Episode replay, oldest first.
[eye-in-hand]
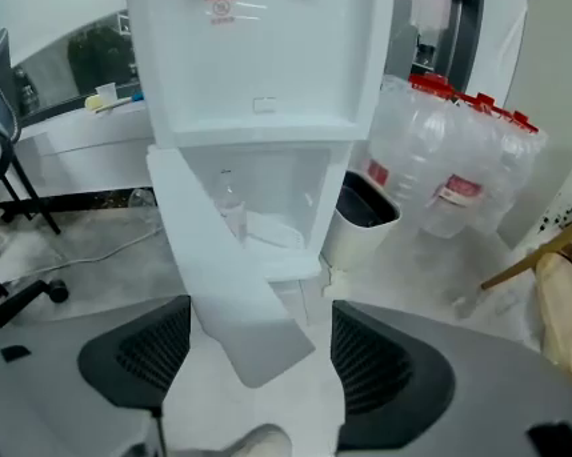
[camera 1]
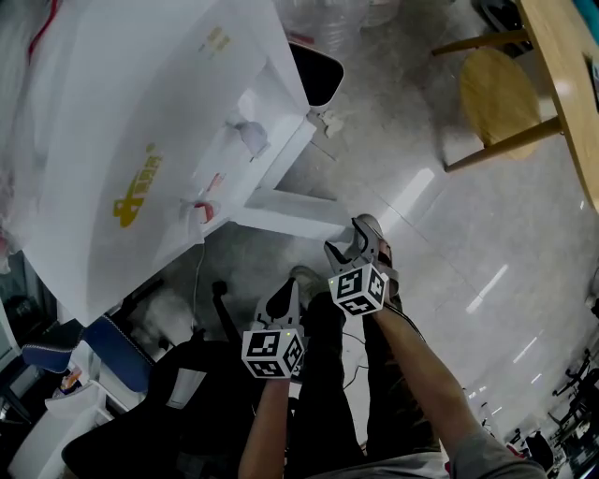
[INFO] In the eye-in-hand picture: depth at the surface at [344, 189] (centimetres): 64
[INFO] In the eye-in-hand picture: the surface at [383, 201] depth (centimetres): 53
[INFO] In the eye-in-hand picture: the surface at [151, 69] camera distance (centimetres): 15
